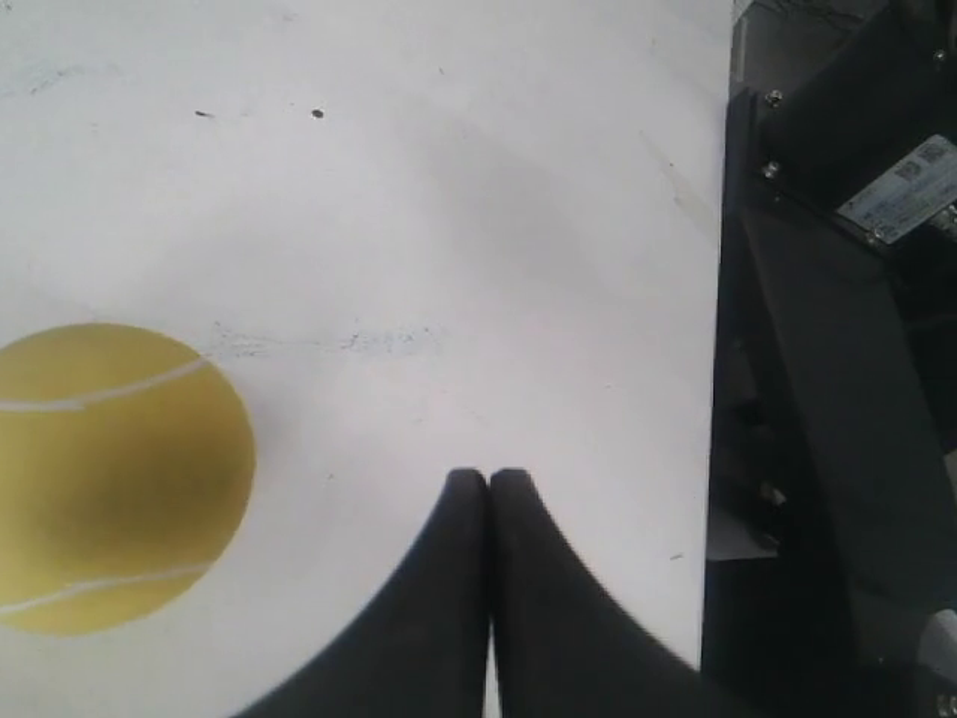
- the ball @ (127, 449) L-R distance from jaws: 6 centimetres to the left.
